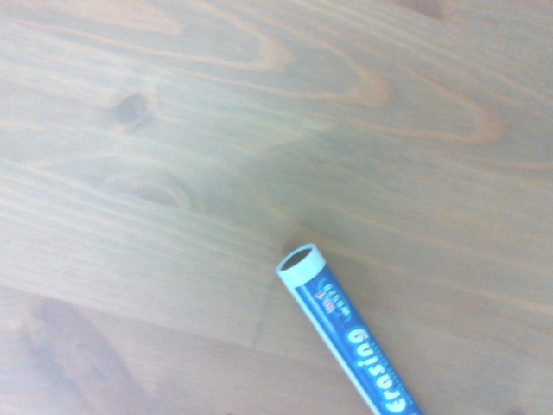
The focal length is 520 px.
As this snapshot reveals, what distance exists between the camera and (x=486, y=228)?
0.667 feet

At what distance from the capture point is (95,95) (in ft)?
0.61

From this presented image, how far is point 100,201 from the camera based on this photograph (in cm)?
19.2

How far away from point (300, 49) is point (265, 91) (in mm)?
19

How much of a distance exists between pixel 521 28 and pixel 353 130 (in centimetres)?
7.1

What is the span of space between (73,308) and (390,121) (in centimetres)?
13.7

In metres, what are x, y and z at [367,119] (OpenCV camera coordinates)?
(0.033, -0.031, 0.194)

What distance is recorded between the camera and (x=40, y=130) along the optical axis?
0.19 metres

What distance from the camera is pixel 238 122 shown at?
0.19 m

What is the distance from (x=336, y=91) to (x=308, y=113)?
13 millimetres

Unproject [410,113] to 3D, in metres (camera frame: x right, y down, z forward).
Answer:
(0.049, -0.033, 0.194)

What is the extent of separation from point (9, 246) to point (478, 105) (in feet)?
0.59

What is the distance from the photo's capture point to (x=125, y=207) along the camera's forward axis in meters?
0.19

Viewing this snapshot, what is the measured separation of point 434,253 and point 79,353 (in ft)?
0.46

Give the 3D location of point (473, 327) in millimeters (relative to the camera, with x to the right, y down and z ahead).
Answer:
(78, 49, 209)

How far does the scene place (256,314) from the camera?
20.2 centimetres

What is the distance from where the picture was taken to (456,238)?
203 millimetres

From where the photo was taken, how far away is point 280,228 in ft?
0.65
